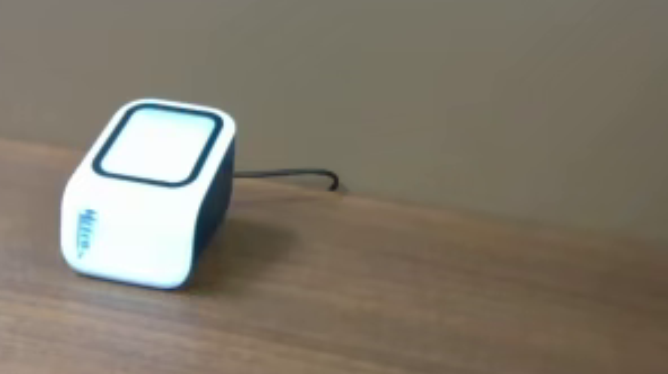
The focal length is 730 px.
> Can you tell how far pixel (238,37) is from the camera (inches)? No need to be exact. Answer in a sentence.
From the viewpoint of this photo, pixel (238,37) is 24 in away.
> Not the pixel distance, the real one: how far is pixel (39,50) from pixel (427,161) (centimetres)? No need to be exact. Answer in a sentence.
distance from pixel (39,50) to pixel (427,161) is roughly 35 cm
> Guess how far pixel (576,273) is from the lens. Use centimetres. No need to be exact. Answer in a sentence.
From the viewpoint of this photo, pixel (576,273) is 54 cm away.
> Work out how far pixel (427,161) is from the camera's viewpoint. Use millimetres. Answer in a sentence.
Looking through the camera, pixel (427,161) is about 621 mm away.
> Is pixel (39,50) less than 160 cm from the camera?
Yes.
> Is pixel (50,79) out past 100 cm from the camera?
No.
